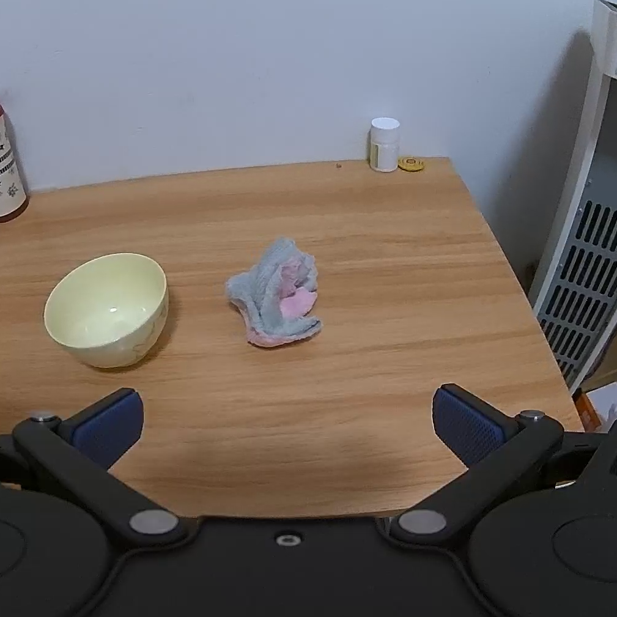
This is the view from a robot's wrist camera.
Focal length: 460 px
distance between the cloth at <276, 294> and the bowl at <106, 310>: 0.17 meters
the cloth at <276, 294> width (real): 0.08 meters
